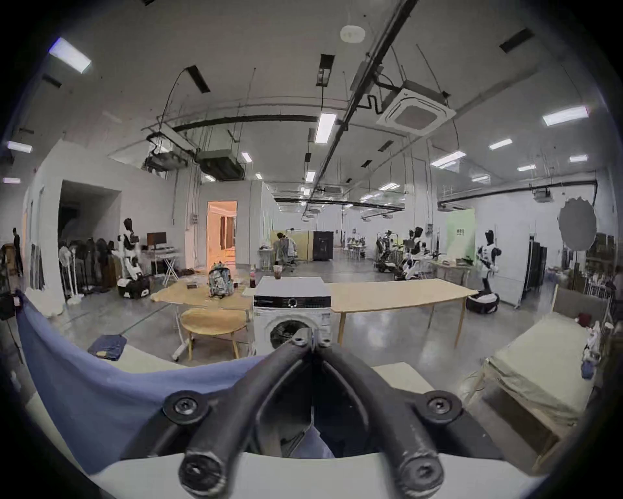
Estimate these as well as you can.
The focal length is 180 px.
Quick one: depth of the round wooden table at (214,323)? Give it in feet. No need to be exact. Around 5 ft.
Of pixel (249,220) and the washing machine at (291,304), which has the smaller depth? The washing machine at (291,304).
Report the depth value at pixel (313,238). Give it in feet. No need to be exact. Around 24 ft.
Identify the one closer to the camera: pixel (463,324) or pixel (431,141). Pixel (463,324).
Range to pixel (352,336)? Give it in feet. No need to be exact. Around 7 ft.
